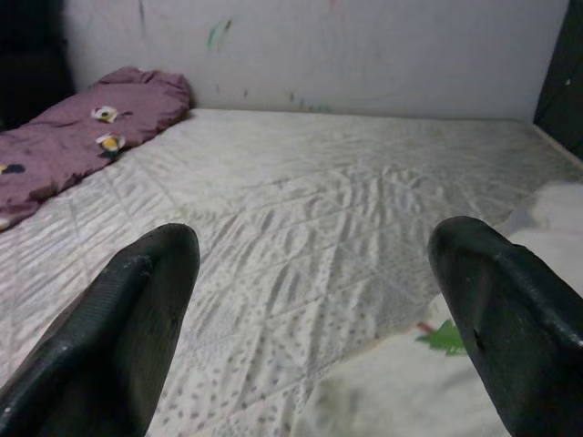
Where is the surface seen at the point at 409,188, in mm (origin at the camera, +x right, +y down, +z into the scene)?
(258, -63, 827)

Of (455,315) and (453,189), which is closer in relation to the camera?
(455,315)

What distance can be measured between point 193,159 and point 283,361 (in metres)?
0.703

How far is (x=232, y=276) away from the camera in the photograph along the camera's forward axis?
577 mm

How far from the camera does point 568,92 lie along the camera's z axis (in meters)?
1.003

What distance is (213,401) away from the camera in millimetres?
394

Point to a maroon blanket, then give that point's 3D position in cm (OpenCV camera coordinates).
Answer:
(64,137), at (-68.5, -24.0, 110.9)

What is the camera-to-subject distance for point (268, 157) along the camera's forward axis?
1005 mm

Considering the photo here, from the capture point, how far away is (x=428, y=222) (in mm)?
708

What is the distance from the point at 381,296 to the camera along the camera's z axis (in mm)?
534

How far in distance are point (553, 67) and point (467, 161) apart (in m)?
0.474

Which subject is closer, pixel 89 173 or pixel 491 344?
pixel 491 344

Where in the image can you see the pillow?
[410, 401]

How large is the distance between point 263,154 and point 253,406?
0.740 meters

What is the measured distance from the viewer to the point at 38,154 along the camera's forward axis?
1008mm

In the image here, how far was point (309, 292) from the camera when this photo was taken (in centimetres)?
54.1

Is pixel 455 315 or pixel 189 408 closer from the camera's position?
pixel 455 315

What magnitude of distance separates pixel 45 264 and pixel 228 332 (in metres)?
0.366

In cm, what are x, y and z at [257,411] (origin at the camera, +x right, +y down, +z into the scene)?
(-3.7, 20.2, 38.4)
